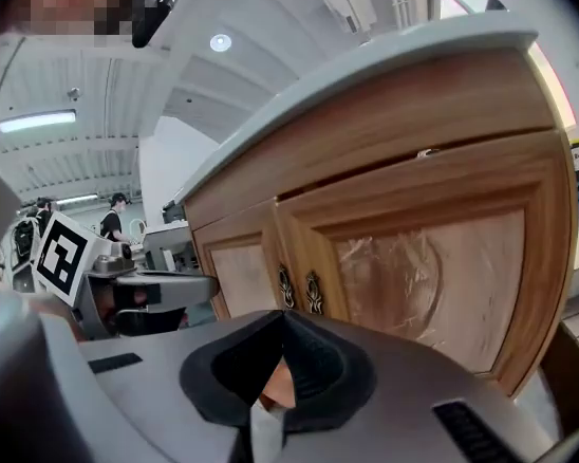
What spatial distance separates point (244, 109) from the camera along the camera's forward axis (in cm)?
588.4

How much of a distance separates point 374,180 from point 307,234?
0.276 ft

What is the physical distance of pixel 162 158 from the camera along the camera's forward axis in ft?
8.253

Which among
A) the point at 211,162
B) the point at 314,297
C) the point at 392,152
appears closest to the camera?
the point at 392,152

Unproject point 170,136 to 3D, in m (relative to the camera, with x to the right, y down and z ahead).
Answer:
(-2.711, -2.192, 2.831)

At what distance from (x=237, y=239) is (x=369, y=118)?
232 mm

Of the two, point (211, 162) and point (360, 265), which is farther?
point (211, 162)

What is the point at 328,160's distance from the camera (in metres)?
0.141

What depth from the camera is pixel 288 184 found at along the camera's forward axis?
17.1 cm

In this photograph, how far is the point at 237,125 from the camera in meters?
6.671

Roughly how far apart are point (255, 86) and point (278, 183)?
285.07 inches

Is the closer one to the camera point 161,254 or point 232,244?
point 232,244

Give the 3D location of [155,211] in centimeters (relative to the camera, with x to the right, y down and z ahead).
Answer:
(-214.8, -32.1, 210.4)

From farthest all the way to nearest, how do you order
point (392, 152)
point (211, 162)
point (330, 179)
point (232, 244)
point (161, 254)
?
1. point (161, 254)
2. point (232, 244)
3. point (211, 162)
4. point (330, 179)
5. point (392, 152)

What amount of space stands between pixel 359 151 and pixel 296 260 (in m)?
0.131

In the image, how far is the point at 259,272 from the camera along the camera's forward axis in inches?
9.44

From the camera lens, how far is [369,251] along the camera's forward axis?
140 millimetres

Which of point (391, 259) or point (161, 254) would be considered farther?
point (161, 254)

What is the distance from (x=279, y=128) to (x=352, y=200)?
0.111 meters

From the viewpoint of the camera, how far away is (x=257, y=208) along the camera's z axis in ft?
0.675

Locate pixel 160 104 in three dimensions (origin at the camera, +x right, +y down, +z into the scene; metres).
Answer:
(-1.801, -1.808, 1.495)

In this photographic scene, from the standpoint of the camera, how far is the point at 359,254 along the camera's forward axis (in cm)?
14.6

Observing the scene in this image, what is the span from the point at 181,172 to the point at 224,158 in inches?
149.35
